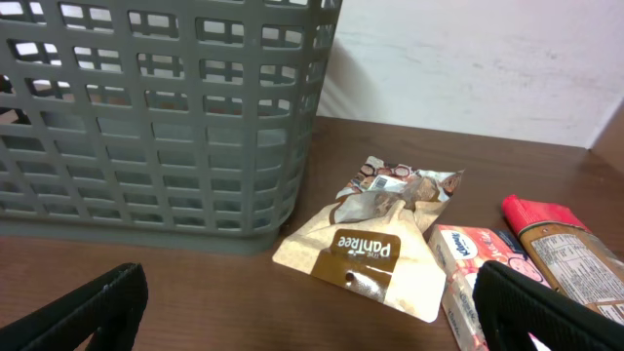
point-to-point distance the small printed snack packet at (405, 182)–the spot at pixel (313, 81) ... 0.248 metres
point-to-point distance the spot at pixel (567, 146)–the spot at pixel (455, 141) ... 0.246 metres
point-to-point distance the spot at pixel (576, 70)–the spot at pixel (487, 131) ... 0.168 metres
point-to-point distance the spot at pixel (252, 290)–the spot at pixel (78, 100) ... 0.194 metres
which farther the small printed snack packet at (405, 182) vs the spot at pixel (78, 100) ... the small printed snack packet at (405, 182)
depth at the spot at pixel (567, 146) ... 0.622 metres
